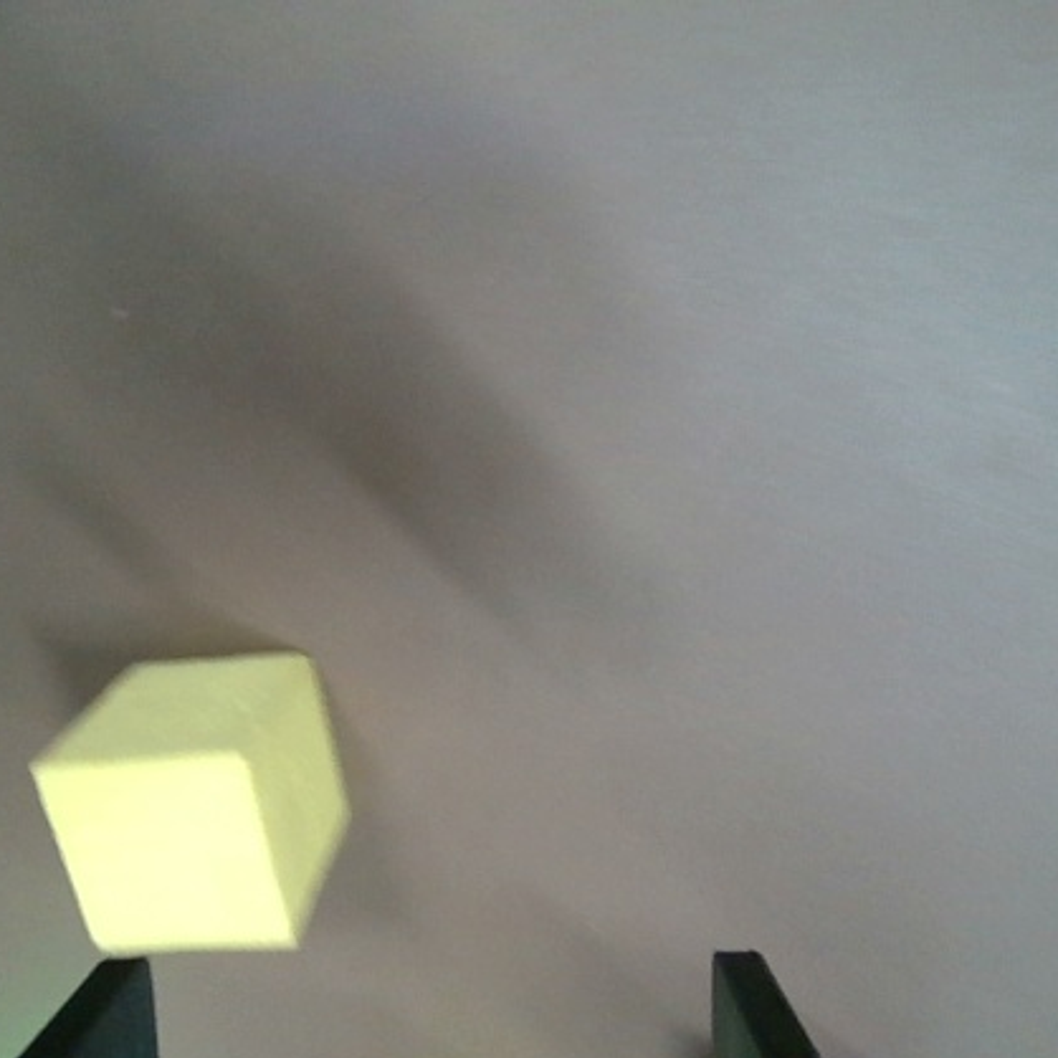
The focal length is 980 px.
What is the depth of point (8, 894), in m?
0.35
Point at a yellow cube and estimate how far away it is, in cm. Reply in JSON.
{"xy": [193, 798], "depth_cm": 24.3}
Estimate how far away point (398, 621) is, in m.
0.29
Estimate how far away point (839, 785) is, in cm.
29.1
